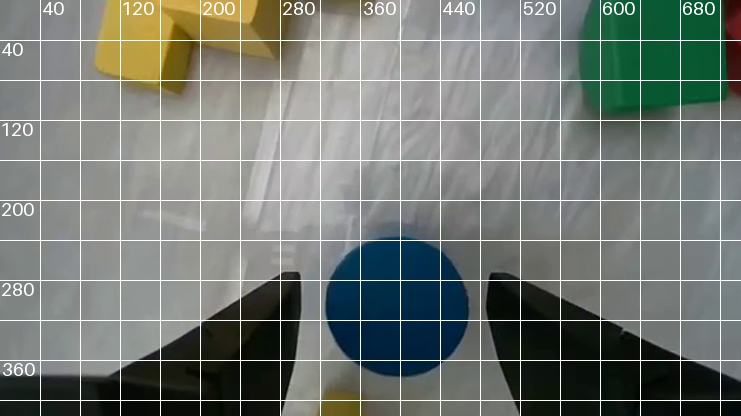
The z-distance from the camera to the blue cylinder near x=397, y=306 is 9.1 centimetres.
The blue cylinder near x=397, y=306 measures 2.9 centimetres across.
